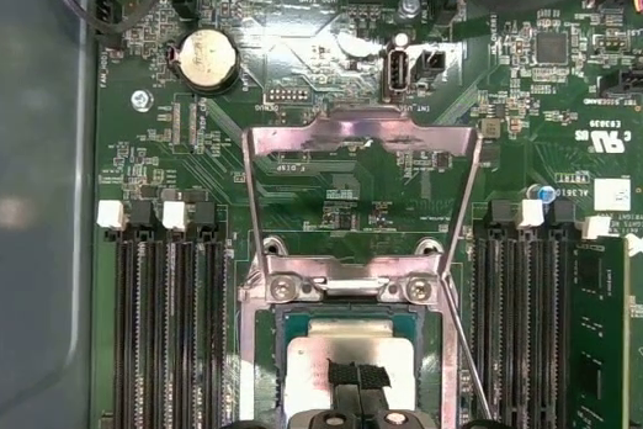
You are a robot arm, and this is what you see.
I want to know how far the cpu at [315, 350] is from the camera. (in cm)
16 cm, roughly.
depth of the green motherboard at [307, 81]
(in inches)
Roughly 7 in from the viewpoint.
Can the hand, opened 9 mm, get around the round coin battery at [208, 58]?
nope
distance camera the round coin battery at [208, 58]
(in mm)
Roughly 168 mm.
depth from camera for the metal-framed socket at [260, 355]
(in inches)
The metal-framed socket at [260, 355] sits about 7 in away.
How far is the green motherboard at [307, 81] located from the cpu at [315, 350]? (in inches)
That's roughly 4 in.
